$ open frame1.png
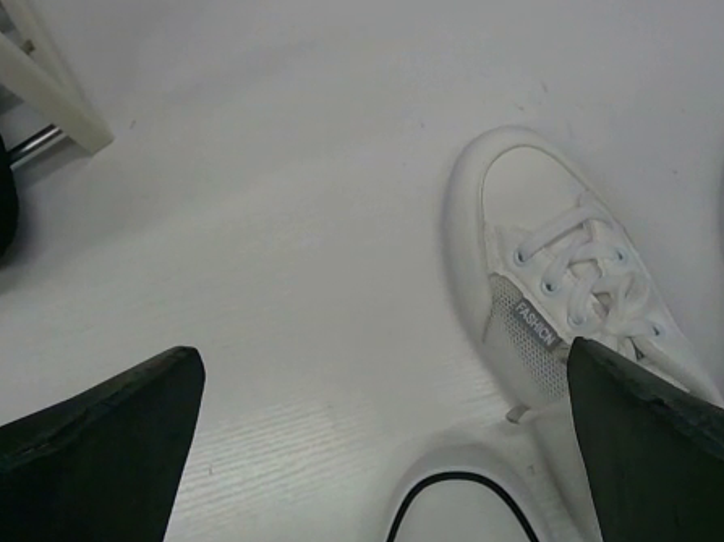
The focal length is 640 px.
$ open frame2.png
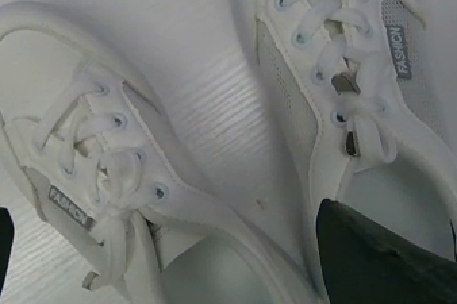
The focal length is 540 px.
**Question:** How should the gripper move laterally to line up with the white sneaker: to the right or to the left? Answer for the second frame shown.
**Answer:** left

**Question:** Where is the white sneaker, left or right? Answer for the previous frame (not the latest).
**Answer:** right

